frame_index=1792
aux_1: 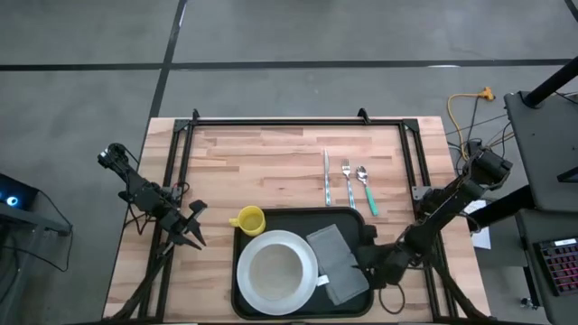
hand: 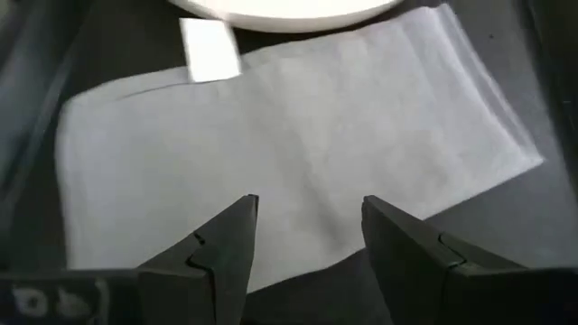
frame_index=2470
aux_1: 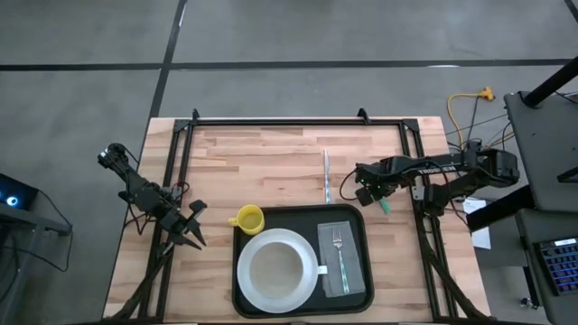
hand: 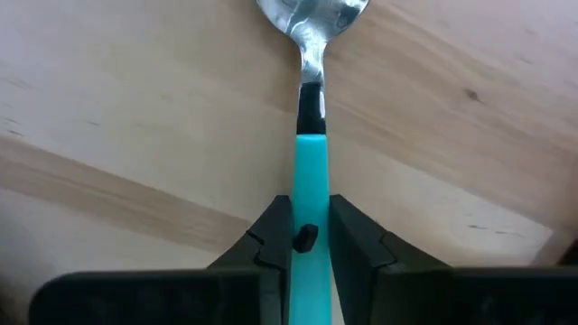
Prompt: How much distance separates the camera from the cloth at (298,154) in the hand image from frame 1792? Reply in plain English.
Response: From where the picture was taken, the cloth at (298,154) in the hand image from frame 1792 is about 170 mm away.

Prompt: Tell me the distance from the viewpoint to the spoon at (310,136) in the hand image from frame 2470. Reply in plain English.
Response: From where the picture was taken, the spoon at (310,136) in the hand image from frame 2470 is about 98 mm away.

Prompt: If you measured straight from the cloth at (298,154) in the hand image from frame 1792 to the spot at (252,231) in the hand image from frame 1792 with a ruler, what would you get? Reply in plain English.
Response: The vector from the cloth at (298,154) in the hand image from frame 1792 to the spot at (252,231) in the hand image from frame 1792 has a length of 81 mm.

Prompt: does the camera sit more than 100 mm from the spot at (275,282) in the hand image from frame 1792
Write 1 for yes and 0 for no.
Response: 1

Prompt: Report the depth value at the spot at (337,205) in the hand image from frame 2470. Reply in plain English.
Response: The z-distance from the camera to the spot at (337,205) in the hand image from frame 2470 is 96 mm.

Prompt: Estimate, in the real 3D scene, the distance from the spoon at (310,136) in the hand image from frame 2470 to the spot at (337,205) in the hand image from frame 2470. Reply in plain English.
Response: The spoon at (310,136) in the hand image from frame 2470 and the spot at (337,205) in the hand image from frame 2470 sit about 24 mm from each other.

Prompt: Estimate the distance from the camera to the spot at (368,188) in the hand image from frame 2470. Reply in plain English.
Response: The range from the camera to the spot at (368,188) in the hand image from frame 2470 is 117 mm.

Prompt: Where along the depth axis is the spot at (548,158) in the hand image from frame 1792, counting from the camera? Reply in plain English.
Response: The distance from the camera to the spot at (548,158) in the hand image from frame 1792 is 174 mm.

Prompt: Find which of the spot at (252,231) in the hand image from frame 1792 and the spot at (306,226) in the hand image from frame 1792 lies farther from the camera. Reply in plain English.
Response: Between the spot at (252,231) in the hand image from frame 1792 and the spot at (306,226) in the hand image from frame 1792, the one lying at greater depth is the spot at (306,226) in the hand image from frame 1792.

